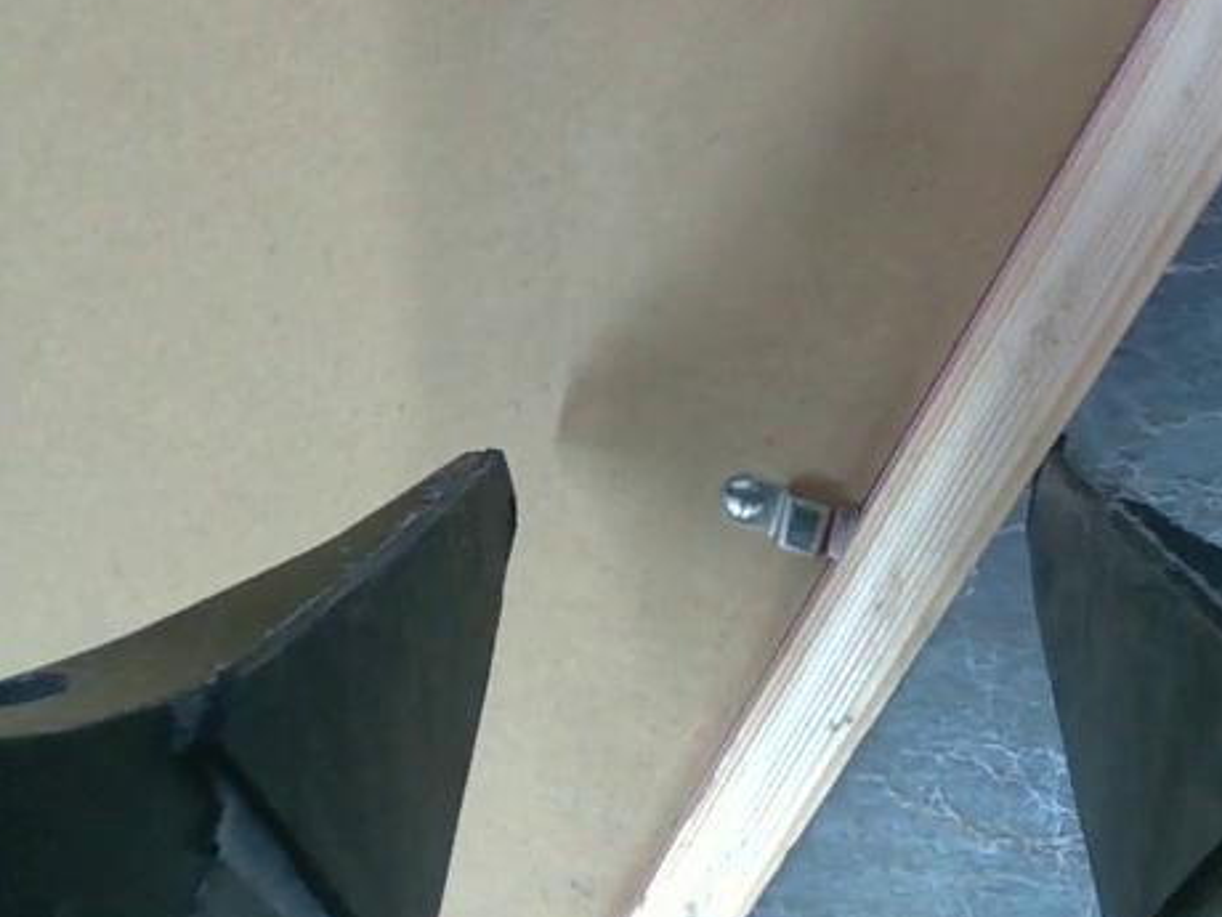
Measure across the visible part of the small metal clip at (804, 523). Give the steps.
Real span ≈ 2.0 cm
Endpoints: (723, 496), (849, 539)
Apparent span = √((849 − 723)² + (539 − 496)²) = 133 px
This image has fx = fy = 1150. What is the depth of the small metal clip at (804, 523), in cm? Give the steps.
Distance = focal length × real span ÷ apparent span = 1150 × 2.0 ÷ 133 = 17.3 cm
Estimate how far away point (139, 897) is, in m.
0.06
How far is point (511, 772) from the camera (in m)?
0.19
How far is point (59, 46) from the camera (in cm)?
17.1
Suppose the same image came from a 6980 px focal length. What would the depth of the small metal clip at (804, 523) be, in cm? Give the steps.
Distance = focal length × real span ÷ apparent span = 6980 × 2.0 ÷ 133 = 105.0 cm
